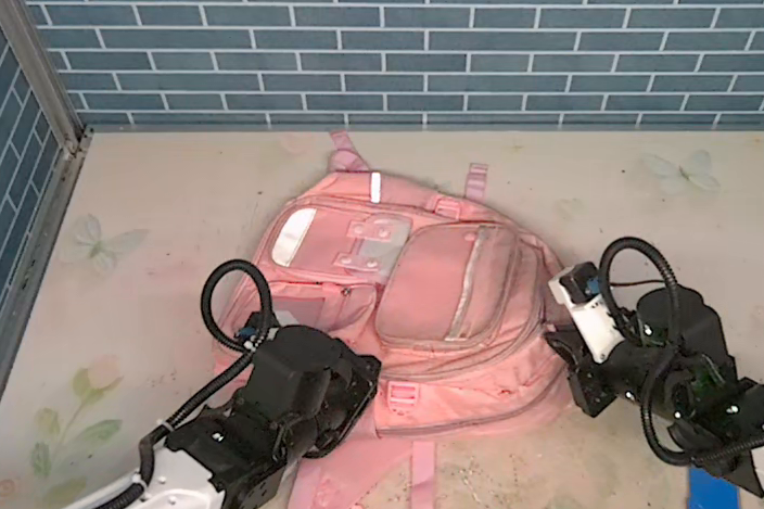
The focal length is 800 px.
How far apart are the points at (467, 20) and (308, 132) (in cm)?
31.0
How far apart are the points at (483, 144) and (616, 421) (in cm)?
47.4
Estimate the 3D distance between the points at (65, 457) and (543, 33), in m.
0.81
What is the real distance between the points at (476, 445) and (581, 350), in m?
0.21
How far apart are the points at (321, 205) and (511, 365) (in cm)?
37.2
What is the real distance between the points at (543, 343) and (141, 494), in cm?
46.1
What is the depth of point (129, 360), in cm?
98.4
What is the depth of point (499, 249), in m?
0.96
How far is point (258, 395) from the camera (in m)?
0.65
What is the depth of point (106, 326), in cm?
101.7
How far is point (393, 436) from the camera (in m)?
0.87
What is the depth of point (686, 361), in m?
0.67
